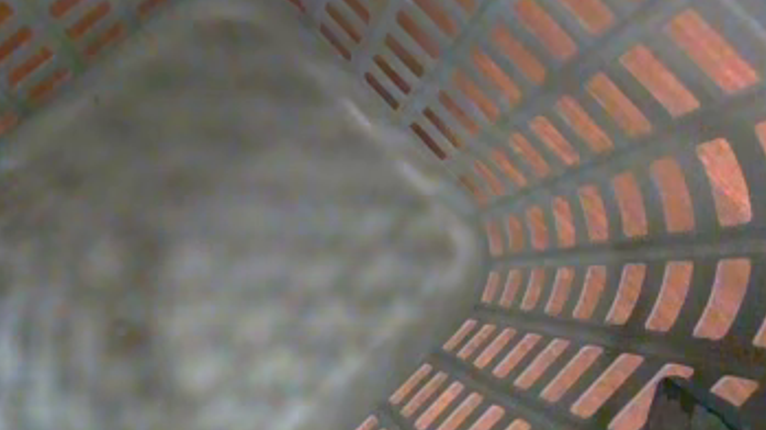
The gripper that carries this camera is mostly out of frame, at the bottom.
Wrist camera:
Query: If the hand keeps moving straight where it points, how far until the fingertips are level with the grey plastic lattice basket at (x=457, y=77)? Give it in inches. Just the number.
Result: 8.6
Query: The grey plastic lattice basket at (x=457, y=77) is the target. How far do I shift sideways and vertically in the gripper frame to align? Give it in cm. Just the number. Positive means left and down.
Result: -6.6, 2.5
